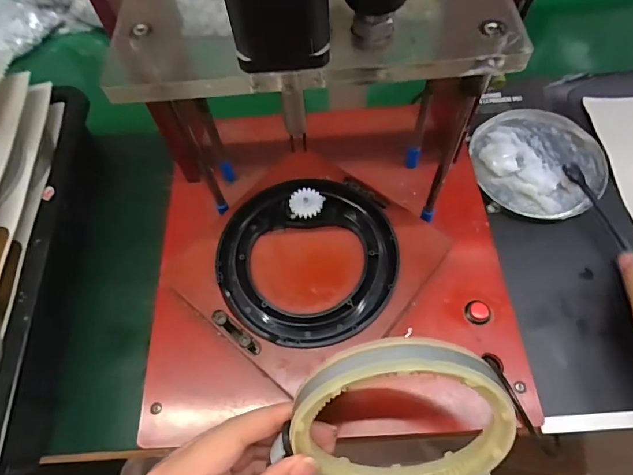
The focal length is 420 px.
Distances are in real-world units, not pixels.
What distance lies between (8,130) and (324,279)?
28.7 cm

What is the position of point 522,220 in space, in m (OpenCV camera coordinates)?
(0.200, -0.016, 0.408)

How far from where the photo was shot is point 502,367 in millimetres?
303

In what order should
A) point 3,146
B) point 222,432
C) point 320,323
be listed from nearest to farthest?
point 222,432, point 320,323, point 3,146

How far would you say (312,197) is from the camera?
0.325 meters

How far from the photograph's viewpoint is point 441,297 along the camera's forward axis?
0.329 m

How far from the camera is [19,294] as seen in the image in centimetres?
32.6

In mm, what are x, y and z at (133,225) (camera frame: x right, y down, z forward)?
(-190, -12, 433)

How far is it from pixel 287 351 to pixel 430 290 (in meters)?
0.125

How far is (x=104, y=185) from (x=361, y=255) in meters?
0.283

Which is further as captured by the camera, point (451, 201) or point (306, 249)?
point (451, 201)

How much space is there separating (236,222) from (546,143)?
0.335 metres

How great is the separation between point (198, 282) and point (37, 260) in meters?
0.134

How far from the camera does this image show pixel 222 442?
24.0cm

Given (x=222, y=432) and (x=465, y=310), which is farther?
(x=465, y=310)

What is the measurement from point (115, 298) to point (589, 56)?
2.898ft

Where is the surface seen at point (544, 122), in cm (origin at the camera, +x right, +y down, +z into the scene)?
(24.5, -12.3, 45.2)

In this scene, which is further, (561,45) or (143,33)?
(561,45)

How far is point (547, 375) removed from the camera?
0.338 meters

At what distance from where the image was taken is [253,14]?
0.576ft

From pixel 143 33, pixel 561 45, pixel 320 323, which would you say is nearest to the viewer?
pixel 143 33

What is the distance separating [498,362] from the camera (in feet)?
1.003

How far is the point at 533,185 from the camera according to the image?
407 mm
